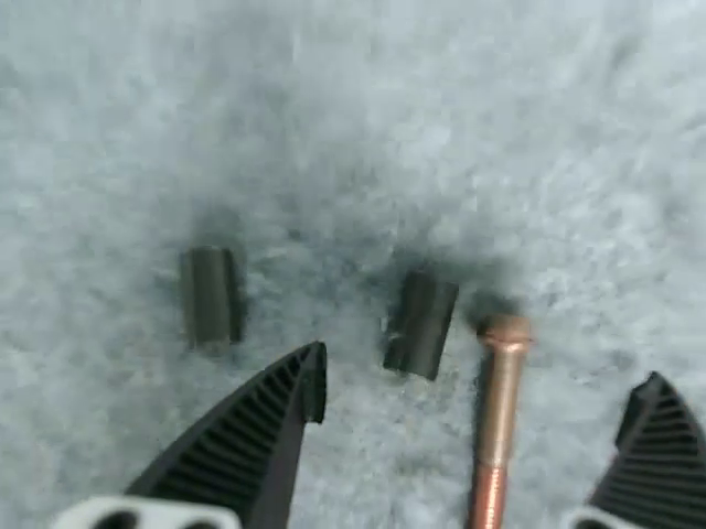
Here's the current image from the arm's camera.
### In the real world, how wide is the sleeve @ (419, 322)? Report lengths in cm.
2.0

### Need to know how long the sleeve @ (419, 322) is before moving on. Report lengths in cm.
3.6

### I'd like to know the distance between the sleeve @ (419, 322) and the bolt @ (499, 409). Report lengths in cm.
3.5

